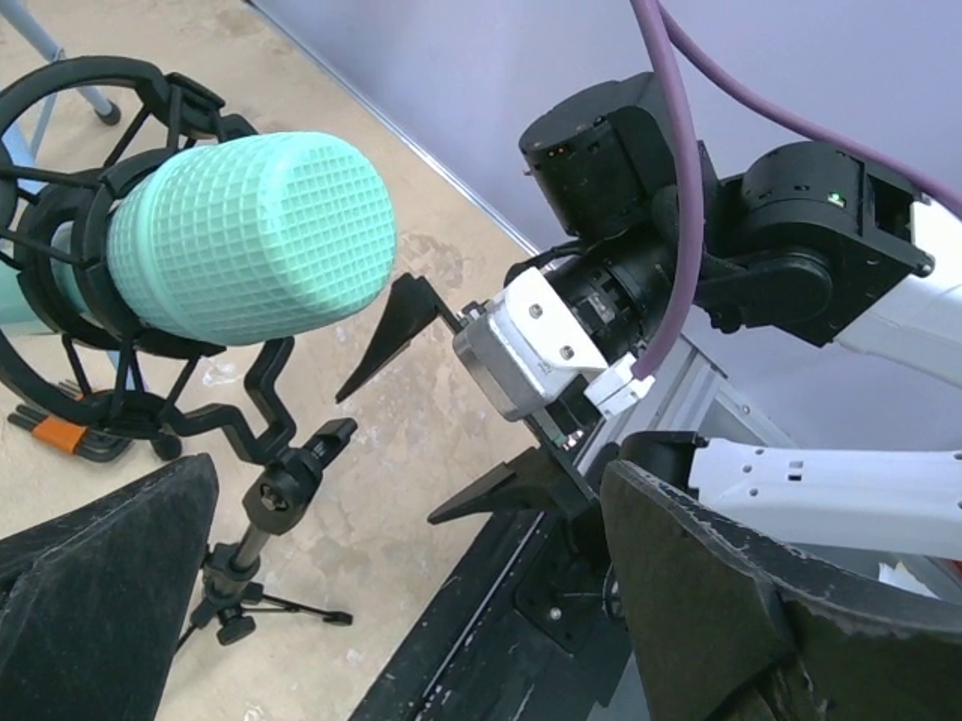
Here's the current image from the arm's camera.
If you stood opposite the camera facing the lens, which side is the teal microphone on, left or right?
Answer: right
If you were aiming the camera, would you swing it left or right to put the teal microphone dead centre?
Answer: left
